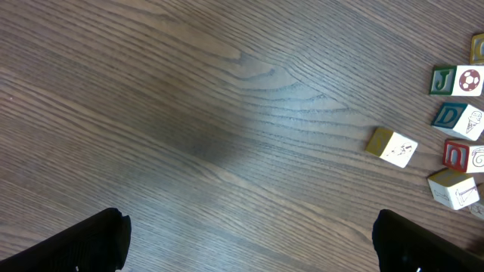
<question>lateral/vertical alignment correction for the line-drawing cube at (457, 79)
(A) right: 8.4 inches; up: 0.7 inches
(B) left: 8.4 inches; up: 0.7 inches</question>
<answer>(A)</answer>
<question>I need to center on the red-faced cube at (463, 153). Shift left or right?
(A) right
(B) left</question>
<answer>(A)</answer>
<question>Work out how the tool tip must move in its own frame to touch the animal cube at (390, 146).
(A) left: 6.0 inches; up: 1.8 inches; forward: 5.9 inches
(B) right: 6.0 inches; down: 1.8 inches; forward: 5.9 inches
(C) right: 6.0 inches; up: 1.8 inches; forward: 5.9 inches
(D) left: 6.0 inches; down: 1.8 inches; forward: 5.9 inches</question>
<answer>(B)</answer>
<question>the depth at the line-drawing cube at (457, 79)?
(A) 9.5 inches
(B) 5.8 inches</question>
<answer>(A)</answer>
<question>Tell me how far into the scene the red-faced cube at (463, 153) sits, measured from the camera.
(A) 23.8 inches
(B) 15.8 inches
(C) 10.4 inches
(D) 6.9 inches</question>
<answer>(C)</answer>
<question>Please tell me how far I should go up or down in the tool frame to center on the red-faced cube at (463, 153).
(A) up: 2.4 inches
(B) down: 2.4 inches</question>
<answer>(B)</answer>
